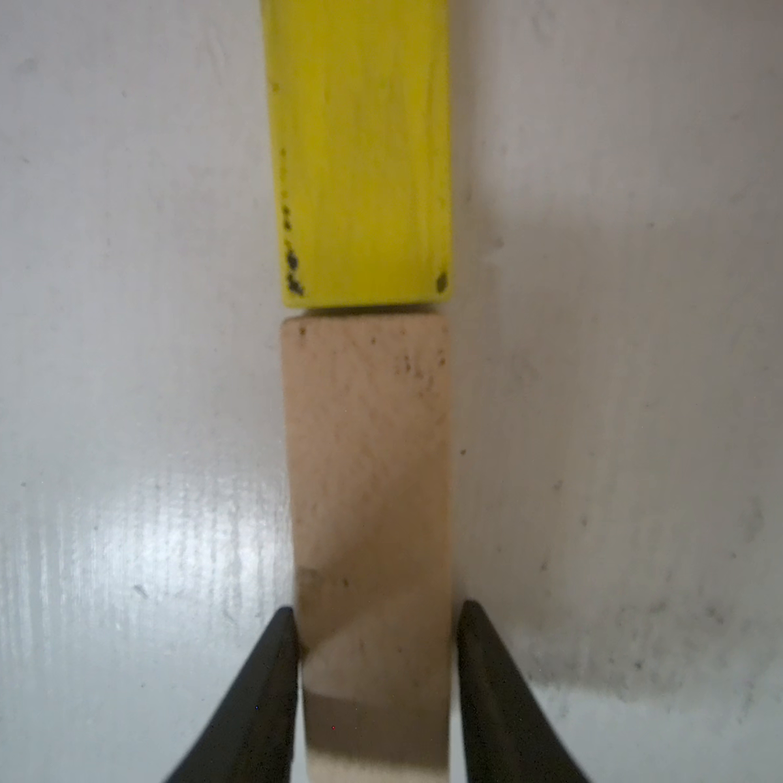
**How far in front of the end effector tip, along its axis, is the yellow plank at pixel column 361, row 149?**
1.6 cm

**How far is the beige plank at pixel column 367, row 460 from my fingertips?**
4.2 cm

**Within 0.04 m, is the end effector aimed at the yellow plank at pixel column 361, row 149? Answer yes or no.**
No

